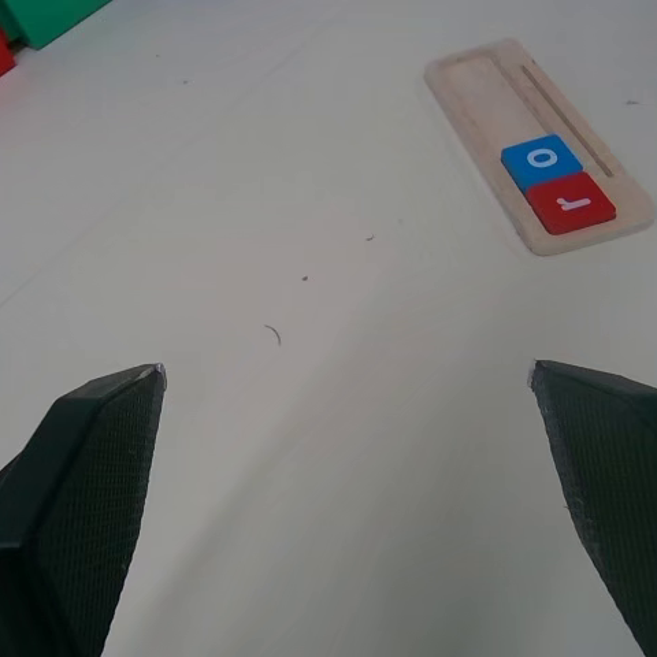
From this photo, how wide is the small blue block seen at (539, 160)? 3 cm
